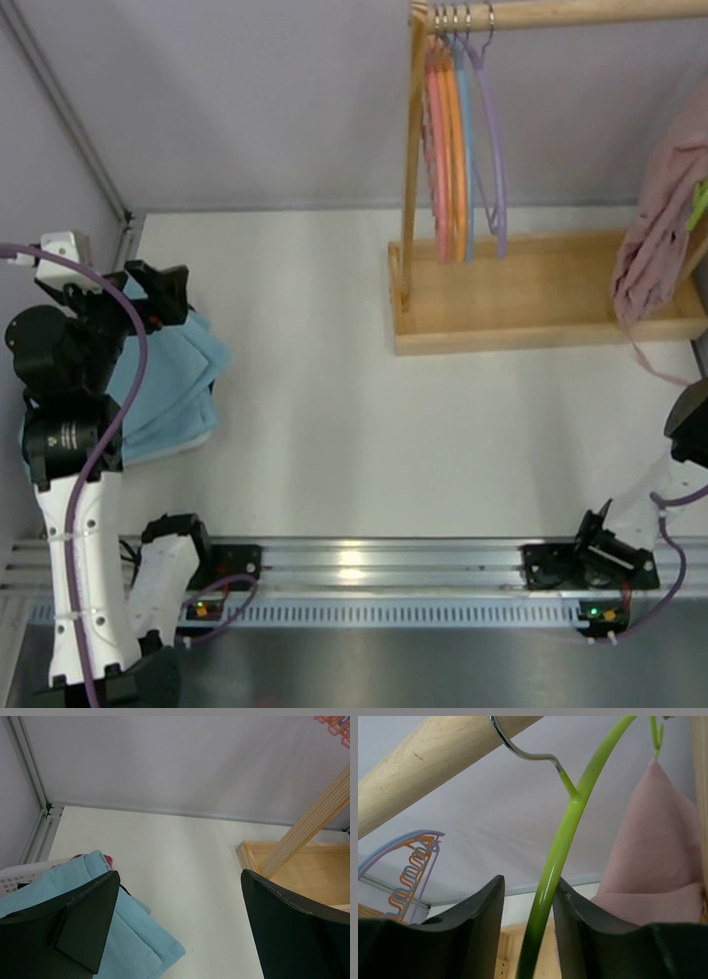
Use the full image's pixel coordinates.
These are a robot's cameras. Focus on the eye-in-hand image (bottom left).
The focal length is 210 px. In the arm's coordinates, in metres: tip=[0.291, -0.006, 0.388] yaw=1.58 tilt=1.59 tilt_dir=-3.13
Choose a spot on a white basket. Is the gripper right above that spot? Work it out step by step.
White basket: at (17, 878)
Where the gripper would land: (150, 953)
Gap right in the image ≈ -0.262 m
Gap up in the image ≈ 0.137 m
Image right, in the arm's axes = (cos(yaw), sin(yaw)) = (cos(1.58), sin(1.58)) = (-0.009, 1.000)
Image up, in the arm's axes = (-sin(yaw), cos(yaw)) = (-1.000, -0.009)
Move = gap right × image right + gap up × image up = -0.262 × (-0.009, 1.000) + 0.137 × (-1.000, -0.009) = (-0.135, -0.263) m
Target = tip + move = (0.291, -0.006) + (-0.135, -0.263) = (0.156, -0.269) m
Distance to move = √((-0.135)² + (-0.263)²) = 0.296 m
Lined up (within 0.02 m)? 0.296 ≥ 0.02, so no
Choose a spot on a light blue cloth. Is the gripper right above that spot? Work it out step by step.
Light blue cloth: at (137, 940)
Where the gripper would land: (150, 953)
Gap right in the image ≈ -0.020 m
Gap up in the image ≈ 0.014 m
Image right, in the arm's axes = (cos(yaw), sin(yaw)) = (cos(1.58), sin(1.58)) = (-0.009, 1.000)
Image up, in the arm's axes = (-sin(yaw), cos(yaw)) = (-1.000, -0.009)
Move = gap right × image right + gap up × image up = -0.020 × (-0.009, 1.000) + 0.014 × (-1.000, -0.009) = (-0.014, -0.020) m
Target = tip + move = (0.291, -0.006) + (-0.014, -0.020) = (0.277, -0.026) m
Distance to move = √((-0.014)² + (-0.020)²) = 0.024 m
Lined up (within 0.02 m)? 0.024 ≥ 0.02, so no
